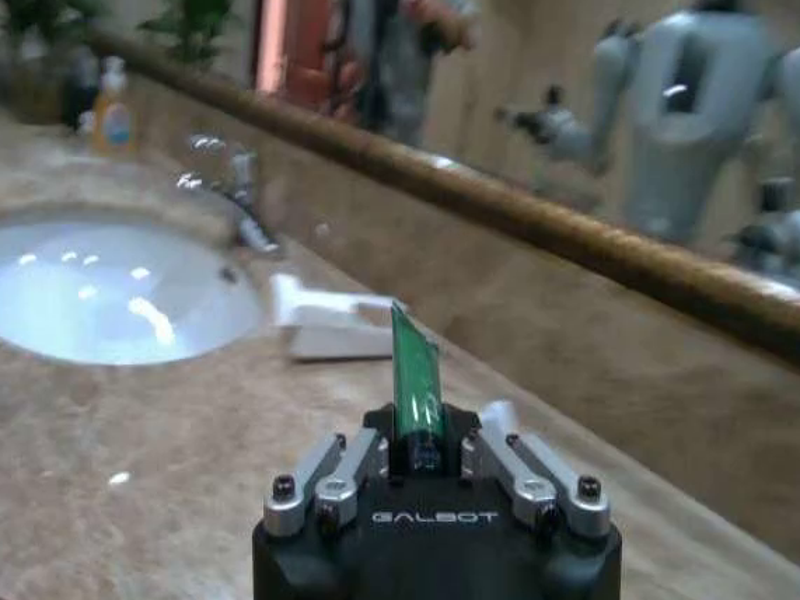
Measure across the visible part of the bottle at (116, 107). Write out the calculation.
Real size: about 7.7 cm
Opposite edges: (94, 107), (129, 107)
Size in pixels = 129 - 94 = 35 px
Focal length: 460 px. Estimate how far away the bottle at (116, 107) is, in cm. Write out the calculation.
Distance from the camera = focal length * real size / size in pixels = 460 * 7.7 / 35 = 101.2 cm
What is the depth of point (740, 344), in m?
0.406
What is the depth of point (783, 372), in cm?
38.7
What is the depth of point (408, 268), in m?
0.639
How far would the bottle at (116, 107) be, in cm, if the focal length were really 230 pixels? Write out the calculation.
Distance from the camera = focal length * real size / size in pixels = 230 * 7.7 / 35 = 50.6 cm
